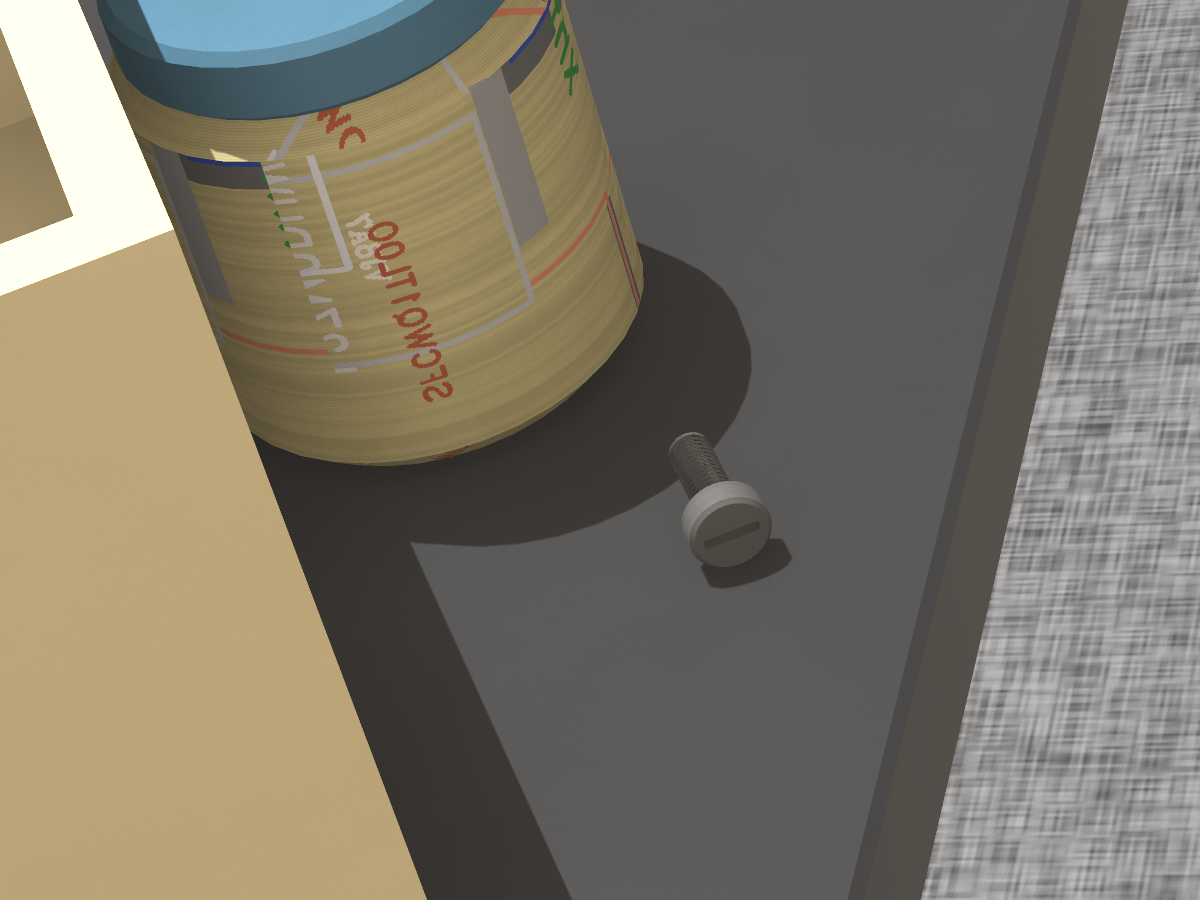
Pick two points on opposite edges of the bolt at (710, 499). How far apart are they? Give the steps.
Physical size ≈ 1.2 cm
Edges: (683, 513), (744, 483)
Size in pixels = √((744 - 683)² + (513 - 483)²) = 68 px
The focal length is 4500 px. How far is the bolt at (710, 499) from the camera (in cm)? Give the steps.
Depth = focal length · physical size / size in pixels = 4500 · 1.2 / 68 = 79.4 cm
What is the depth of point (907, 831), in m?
0.75
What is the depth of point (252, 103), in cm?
78.5
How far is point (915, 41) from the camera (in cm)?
90.5
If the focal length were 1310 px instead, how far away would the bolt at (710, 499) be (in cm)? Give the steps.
Depth = focal length · physical size / size in pixels = 1310 · 1.2 / 68 = 23.1 cm
